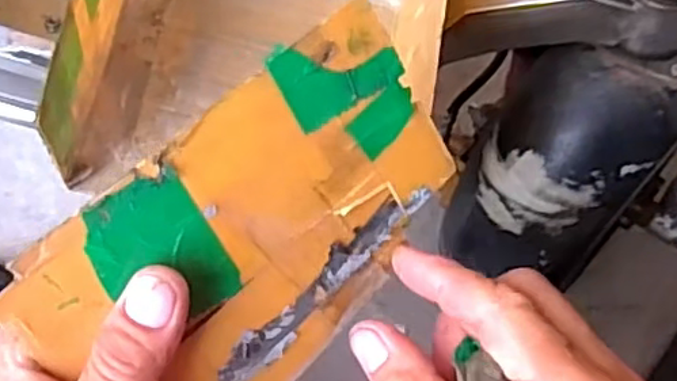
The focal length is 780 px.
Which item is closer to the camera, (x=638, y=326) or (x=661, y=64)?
(x=661, y=64)

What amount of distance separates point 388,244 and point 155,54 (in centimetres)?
25.9

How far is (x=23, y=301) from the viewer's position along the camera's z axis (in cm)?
24.9

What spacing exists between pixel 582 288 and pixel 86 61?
1.867 feet

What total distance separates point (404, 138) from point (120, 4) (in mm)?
268

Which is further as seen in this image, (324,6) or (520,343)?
(324,6)

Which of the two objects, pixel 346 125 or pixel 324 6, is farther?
pixel 324 6

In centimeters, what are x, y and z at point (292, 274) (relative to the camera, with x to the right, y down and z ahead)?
(-1.7, 3.1, 28.4)

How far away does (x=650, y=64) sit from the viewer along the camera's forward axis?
497mm

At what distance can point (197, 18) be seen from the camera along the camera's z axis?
51.2 centimetres

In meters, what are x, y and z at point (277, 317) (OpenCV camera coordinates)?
(-0.023, 0.047, 0.285)

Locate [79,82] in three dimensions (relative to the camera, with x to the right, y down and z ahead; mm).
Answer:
(-147, -62, 434)

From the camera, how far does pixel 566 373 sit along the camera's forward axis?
263mm

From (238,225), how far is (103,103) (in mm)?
245

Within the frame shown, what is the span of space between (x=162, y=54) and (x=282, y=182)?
0.846 feet

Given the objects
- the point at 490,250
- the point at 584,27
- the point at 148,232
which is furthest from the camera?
the point at 490,250

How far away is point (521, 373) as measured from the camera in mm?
270

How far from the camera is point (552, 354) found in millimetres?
267

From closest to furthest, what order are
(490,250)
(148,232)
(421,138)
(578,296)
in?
1. (148,232)
2. (421,138)
3. (490,250)
4. (578,296)

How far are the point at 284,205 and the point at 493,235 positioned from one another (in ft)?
1.038

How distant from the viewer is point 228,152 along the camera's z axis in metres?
0.264

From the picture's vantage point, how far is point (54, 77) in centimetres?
37.8

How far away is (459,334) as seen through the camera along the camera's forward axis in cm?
30.4
